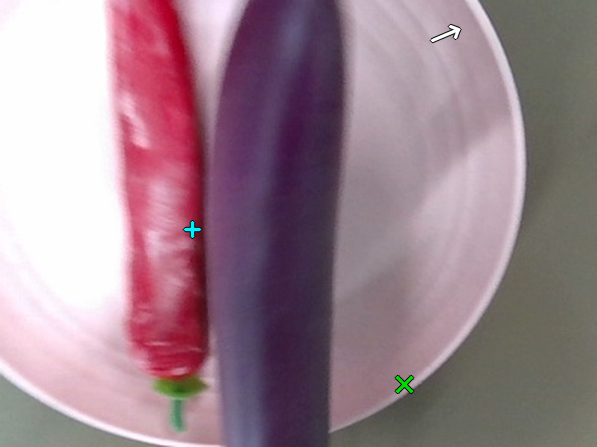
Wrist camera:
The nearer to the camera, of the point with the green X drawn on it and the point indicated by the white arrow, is the point indicated by the white arrow.
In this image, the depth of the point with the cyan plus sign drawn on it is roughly 7.7 inches.
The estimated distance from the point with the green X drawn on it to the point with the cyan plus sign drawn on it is 4.0 inches.
